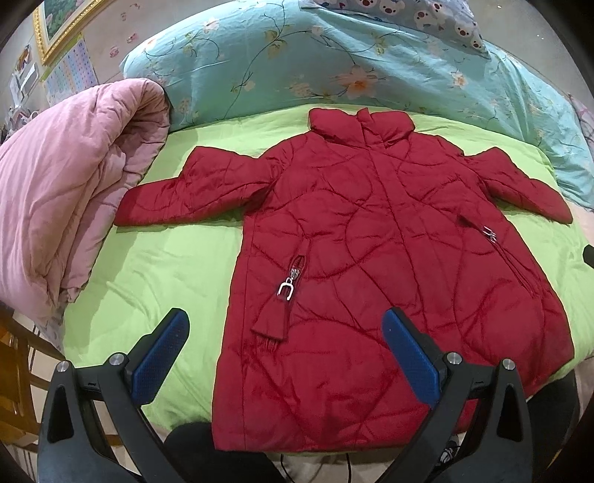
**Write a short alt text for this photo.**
A red quilted coat lies spread out on a bed, with two robot grippers in front of it.

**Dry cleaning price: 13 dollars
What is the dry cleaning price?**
The dry cleaning price is 13 dollars.

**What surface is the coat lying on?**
A bed with a light green sheet

**Give me the depth of the red quilted puffer coat at pixel (x=371, y=268). Use cm.**
~28 cm

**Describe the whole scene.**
A red quilted coat is laid flat with its sleeves spread out on a light green sheet. A pink quilt is bunched up on the left, and blue floral bedding lies behind the coat. Two black gripper arms with blue pads reach in from the bottom of the view.

